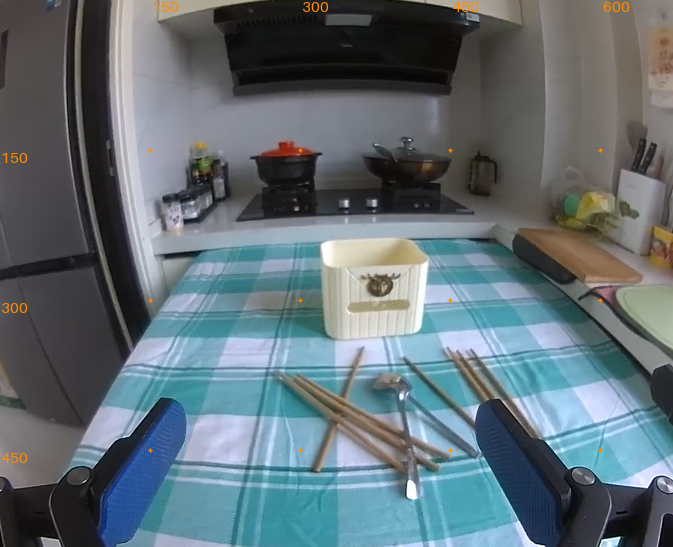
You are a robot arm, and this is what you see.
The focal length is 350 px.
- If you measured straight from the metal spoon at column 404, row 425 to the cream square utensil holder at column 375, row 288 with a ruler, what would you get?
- 21.0 centimetres
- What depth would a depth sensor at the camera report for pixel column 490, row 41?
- 113.9 centimetres
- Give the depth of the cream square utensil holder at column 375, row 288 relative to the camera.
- 51.0 centimetres
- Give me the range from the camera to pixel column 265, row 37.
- 102.7 centimetres
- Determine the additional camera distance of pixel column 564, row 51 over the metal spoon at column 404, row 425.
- 45.0 centimetres
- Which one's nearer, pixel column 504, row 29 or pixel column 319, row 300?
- pixel column 319, row 300
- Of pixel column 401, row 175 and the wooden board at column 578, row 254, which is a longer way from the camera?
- pixel column 401, row 175
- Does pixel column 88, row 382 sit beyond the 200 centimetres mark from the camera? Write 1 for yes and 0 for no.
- 0
